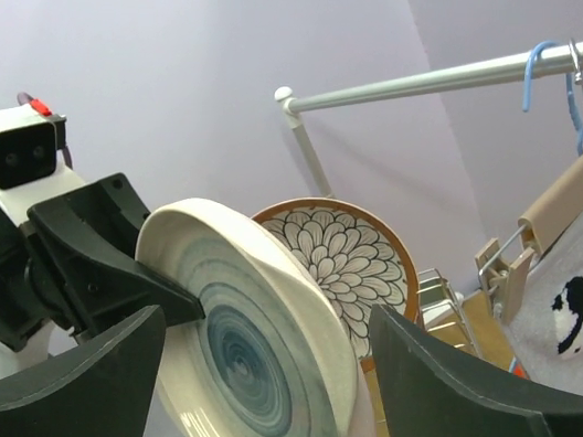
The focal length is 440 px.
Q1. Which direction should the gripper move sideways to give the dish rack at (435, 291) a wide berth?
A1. left

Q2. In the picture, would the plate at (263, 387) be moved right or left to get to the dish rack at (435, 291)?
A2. right

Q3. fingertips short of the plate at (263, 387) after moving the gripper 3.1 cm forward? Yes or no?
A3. no

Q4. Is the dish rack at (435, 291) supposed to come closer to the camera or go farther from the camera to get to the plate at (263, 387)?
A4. closer

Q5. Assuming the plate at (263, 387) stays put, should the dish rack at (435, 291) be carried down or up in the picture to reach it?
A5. down

